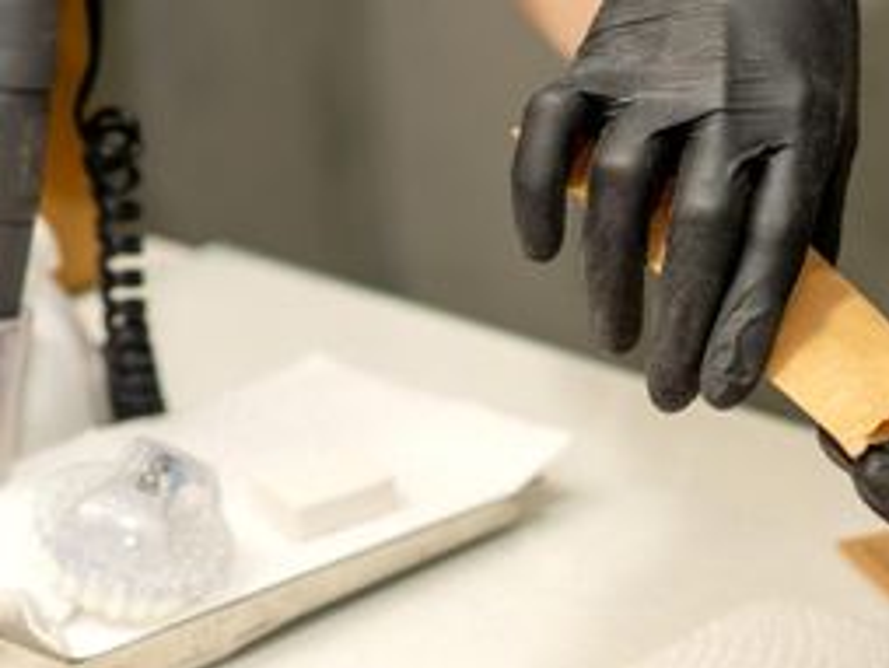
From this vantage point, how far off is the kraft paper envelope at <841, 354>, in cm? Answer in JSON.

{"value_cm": 104.2}

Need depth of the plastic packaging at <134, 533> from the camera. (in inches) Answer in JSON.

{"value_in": 43.8}

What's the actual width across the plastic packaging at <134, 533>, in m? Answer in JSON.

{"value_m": 0.057}

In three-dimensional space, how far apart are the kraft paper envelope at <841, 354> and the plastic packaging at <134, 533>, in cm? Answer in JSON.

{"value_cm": 22.9}

